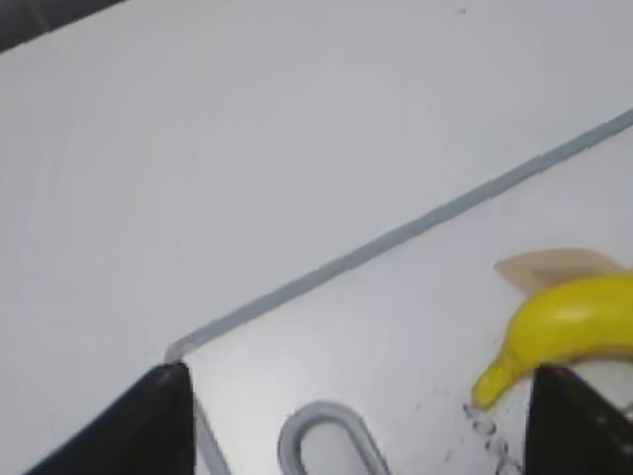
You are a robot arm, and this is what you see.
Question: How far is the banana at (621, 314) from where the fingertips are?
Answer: 22.4 centimeters

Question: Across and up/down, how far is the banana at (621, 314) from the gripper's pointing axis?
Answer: 11.1 centimeters to the right, 7.4 centimeters down

